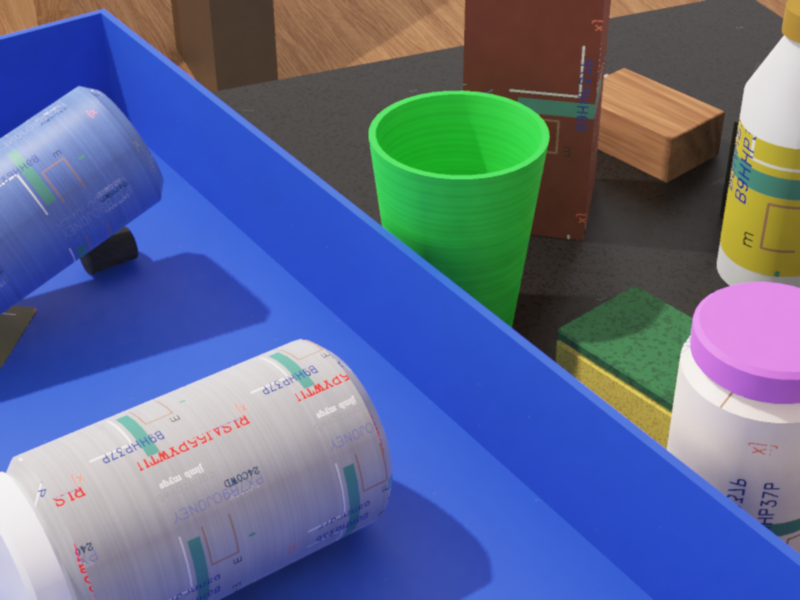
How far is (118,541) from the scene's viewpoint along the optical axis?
48.0 centimetres

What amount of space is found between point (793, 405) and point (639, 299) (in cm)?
17.1

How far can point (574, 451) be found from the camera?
0.56 m

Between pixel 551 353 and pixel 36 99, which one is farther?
pixel 36 99

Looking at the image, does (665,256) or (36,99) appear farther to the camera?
(36,99)

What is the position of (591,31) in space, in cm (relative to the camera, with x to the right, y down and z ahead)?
(9.6, -13.5, 68.7)

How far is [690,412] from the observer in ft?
1.69

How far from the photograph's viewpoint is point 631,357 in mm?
622

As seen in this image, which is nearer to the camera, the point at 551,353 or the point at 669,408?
the point at 669,408

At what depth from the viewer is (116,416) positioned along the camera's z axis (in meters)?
0.52

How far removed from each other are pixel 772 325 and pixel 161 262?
35.5 cm

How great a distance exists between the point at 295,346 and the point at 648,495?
151 mm

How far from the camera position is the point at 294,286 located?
721 millimetres

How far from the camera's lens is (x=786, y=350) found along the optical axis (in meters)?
0.49

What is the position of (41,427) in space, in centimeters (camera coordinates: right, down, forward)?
(-16.5, 5.9, 63.1)

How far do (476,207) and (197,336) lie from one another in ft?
0.55

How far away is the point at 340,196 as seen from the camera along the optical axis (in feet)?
2.15
